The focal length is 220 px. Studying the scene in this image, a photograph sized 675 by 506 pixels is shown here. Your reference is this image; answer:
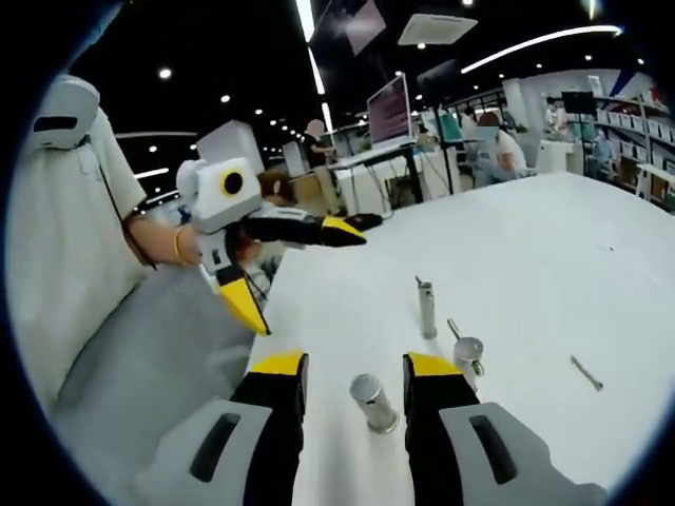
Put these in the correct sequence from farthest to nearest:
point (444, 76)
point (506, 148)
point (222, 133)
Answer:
1. point (222, 133)
2. point (506, 148)
3. point (444, 76)

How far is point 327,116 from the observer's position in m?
4.813

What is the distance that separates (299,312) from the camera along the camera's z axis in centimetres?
31.4

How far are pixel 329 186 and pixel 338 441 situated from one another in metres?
3.705

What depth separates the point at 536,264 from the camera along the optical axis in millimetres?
235

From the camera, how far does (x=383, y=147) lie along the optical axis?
2.611 ft

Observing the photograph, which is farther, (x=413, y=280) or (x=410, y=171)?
(x=410, y=171)

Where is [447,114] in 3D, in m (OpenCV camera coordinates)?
(0.821, -1.180, 1.440)

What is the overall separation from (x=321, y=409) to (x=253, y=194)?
22.0 cm

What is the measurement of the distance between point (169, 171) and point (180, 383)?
5721 mm

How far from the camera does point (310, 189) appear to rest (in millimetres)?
5058

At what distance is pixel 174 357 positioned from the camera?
0.630 ft

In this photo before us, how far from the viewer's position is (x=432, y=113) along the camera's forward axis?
1527 mm

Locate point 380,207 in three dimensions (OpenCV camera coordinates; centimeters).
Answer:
(30.0, -46.9, 205.5)

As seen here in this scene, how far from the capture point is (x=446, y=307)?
0.238m

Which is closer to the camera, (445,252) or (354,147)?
(445,252)

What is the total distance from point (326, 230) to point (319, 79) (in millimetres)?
4736

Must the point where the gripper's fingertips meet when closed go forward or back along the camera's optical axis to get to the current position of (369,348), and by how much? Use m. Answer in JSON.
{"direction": "forward", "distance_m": 0.095}

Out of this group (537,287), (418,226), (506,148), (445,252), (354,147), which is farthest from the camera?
(354,147)

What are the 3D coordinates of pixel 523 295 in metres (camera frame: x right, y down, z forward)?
(0.207, 0.046, 0.202)

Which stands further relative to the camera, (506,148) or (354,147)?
(354,147)

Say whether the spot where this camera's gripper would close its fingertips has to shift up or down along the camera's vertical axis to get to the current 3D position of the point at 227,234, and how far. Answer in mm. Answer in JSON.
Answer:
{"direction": "up", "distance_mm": 85}

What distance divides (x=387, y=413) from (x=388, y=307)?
155 millimetres

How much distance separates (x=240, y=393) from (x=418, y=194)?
36.77 inches

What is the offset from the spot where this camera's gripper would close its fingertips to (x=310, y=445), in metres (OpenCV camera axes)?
(-0.035, 0.094, 0.008)

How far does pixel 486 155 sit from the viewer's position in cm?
182.1

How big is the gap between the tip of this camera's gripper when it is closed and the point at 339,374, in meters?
0.093
